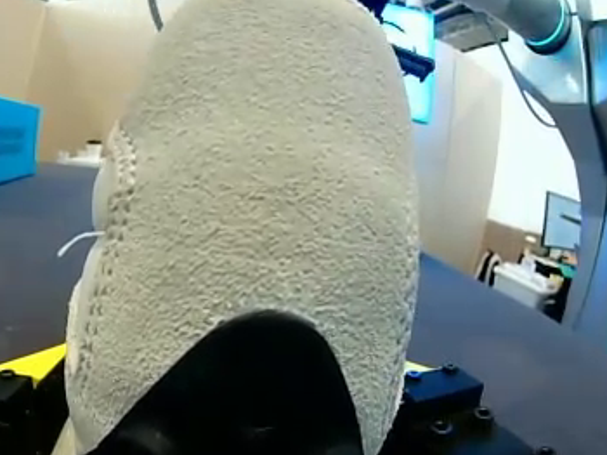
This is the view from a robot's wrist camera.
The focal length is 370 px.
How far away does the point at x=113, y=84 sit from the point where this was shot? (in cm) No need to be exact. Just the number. 199
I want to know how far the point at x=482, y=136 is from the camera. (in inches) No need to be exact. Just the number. 104
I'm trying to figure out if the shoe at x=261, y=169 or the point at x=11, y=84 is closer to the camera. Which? shoe at x=261, y=169
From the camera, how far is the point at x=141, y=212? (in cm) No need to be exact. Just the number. 6
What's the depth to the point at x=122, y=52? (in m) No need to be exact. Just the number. 1.96
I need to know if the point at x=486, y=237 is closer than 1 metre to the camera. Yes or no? No.
